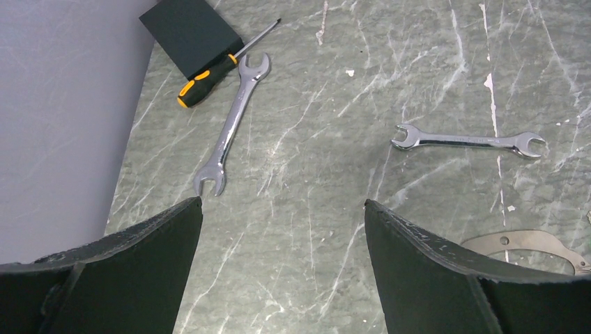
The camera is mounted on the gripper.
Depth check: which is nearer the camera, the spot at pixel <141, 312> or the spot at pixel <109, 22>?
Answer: the spot at pixel <141, 312>
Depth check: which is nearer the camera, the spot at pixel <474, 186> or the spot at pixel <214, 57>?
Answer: the spot at pixel <474, 186>
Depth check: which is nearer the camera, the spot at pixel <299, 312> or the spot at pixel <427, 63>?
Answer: the spot at pixel <299, 312>
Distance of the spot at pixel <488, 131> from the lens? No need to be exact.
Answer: 37 cm
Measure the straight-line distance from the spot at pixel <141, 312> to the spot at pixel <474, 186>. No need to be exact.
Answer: 37 cm
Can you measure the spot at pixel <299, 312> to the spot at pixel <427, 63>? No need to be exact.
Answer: 36 cm
